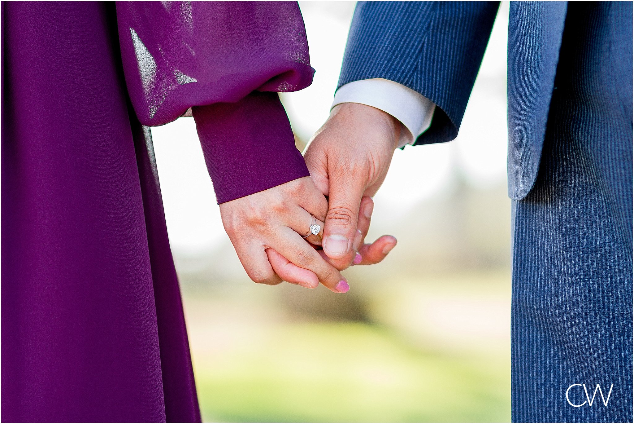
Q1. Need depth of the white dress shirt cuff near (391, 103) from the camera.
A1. Somewhere near 697 mm.

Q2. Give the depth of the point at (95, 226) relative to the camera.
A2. I'd estimate 505 mm.

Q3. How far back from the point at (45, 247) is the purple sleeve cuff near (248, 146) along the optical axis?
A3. by 89 mm

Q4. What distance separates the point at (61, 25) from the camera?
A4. Its depth is about 516 mm.

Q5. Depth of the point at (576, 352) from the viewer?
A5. Close to 547 mm.

